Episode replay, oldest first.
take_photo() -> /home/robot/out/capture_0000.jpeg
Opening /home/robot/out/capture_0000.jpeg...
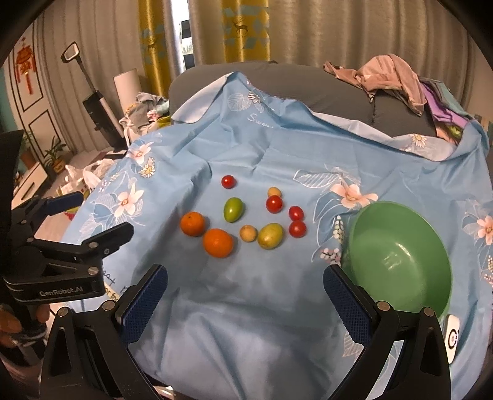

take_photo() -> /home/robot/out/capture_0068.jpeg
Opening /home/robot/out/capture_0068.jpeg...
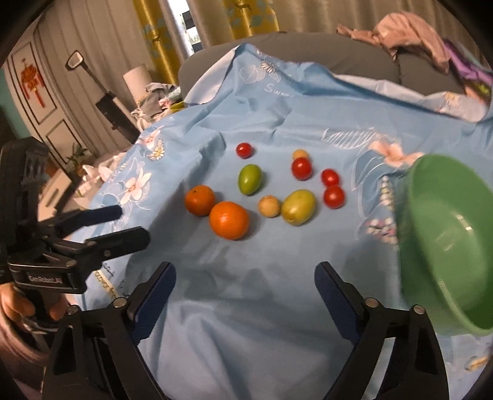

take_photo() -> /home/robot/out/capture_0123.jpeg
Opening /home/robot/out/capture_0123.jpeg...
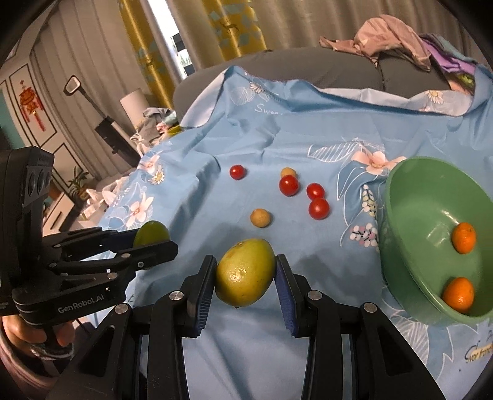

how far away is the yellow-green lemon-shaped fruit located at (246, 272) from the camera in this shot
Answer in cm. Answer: approx. 10.0 centimeters
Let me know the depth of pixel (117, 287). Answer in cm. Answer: approx. 8.6 centimeters
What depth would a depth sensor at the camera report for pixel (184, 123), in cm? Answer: approx. 65.5 centimeters
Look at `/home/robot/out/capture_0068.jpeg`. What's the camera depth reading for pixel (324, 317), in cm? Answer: approx. 14.1 centimeters
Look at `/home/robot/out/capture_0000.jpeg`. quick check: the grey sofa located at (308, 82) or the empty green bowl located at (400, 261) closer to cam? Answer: the empty green bowl
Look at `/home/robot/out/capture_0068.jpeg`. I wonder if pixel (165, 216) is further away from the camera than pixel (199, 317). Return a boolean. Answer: true
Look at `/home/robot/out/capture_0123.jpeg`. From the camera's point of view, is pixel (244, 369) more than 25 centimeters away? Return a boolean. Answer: false
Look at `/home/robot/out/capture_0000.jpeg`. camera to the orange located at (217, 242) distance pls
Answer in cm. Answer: approx. 26.8 centimeters
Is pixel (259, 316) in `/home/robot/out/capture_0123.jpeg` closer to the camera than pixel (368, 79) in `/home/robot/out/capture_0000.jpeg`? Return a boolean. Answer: true
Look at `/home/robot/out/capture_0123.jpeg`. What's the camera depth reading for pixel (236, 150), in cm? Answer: approx. 36.7 centimeters
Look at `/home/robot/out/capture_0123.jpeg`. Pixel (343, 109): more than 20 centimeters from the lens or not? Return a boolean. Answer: true
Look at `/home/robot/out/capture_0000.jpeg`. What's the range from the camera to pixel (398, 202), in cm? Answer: approx. 34.0 centimeters
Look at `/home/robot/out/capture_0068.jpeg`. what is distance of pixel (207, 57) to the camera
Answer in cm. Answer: approx. 50.4 centimeters
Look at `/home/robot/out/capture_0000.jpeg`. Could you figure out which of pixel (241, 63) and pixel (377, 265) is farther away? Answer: pixel (241, 63)
